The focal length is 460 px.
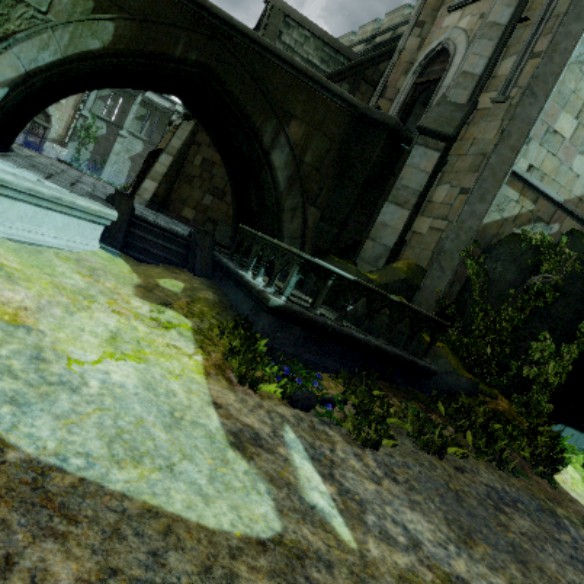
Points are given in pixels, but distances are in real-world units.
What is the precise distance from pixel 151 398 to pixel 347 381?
4.38m

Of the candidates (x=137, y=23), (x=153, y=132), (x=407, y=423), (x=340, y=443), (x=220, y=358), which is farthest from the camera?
(x=153, y=132)

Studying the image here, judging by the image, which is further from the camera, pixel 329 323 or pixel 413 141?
pixel 413 141

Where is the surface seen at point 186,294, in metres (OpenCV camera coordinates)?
(-2.14, 0.04, 9.07)

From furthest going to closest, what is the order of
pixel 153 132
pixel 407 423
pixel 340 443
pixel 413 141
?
pixel 153 132, pixel 413 141, pixel 407 423, pixel 340 443

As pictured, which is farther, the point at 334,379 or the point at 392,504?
the point at 334,379

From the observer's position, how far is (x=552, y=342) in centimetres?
1138

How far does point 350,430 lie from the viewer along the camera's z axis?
22.5 feet

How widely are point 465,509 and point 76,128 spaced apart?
44451 millimetres

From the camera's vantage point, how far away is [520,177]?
1138 centimetres

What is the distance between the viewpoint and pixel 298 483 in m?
5.03

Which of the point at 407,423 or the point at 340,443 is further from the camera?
the point at 407,423

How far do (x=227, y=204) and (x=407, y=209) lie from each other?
8.94 metres

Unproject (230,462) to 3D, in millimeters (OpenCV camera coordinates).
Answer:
(-648, 1711, 4657)

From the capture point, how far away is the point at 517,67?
12.6 m

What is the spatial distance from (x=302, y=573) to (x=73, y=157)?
4512cm

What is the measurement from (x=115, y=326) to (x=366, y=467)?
3845 millimetres

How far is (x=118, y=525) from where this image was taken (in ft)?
10.2

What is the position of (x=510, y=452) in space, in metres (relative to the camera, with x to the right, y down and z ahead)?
(4.04, 3.01, 9.34)

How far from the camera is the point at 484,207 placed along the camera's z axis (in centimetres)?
1115

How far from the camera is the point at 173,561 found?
3.09 metres

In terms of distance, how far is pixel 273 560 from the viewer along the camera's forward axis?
12.1 feet

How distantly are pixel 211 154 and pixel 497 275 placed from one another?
1199cm
